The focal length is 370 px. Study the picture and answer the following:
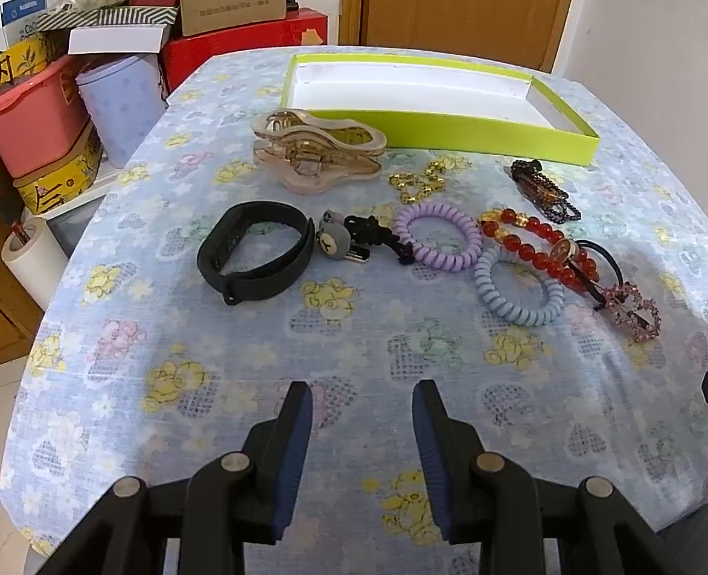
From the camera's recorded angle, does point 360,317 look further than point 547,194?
No

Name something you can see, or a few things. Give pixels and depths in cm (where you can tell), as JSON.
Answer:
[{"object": "empty lime-green tray", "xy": [451, 128], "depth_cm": 26.6}, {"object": "blue coil tie", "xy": [518, 291]}, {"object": "pink tub", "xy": [34, 122]}, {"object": "gold chain", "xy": [420, 183]}, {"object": "black wristband", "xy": [253, 258]}, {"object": "purple coil tie", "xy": [437, 243]}]

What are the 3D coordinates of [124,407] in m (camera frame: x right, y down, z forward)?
(-0.105, 0.054, 0.139)

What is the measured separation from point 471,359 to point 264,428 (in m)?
0.108

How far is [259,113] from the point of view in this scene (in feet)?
1.012

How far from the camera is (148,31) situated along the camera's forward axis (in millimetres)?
512

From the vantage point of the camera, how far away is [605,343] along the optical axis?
6.73 inches

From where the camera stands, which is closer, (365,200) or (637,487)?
(637,487)

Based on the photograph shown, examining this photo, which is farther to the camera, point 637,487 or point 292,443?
point 637,487

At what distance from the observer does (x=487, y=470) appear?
70 mm

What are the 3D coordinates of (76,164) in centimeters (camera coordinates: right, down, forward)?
(-60.0, -26.9, 60.4)

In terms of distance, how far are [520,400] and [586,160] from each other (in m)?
0.259

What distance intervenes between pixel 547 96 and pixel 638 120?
1123 millimetres

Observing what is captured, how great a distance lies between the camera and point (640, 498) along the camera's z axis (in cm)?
11.5

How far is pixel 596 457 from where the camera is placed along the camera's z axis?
0.131 m

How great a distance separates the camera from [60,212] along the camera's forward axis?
0.640m

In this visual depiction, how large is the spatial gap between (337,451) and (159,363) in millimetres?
92

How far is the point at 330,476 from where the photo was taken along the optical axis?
130 mm
